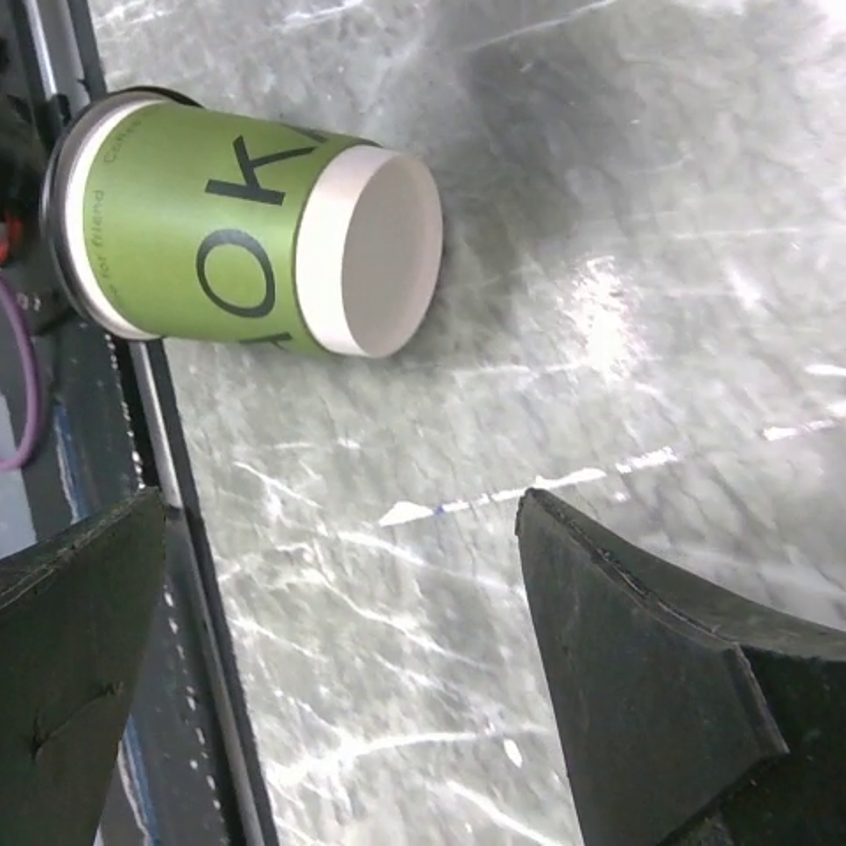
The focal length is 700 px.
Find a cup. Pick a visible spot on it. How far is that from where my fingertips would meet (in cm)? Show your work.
Where the fingertips would meet: pixel (341, 505), depth ~ 14.9 cm
Cup: pixel (201, 224), depth ~ 20.2 cm
Ahead = object depth - fingertip depth = 20.2 - 14.9 = 5.3 cm
Right of the fingertips ~ -4.3 cm
Down from the fingertips ~ -7.5 cm
Distance = sqrt(ahead**2 + right**2 + down**2) = sqrt(5.3**2 + (-4.3)**2 + (-7.5)**2) = 10.1 cm
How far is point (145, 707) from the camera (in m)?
0.365
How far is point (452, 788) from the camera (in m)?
0.249
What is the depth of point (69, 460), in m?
0.389
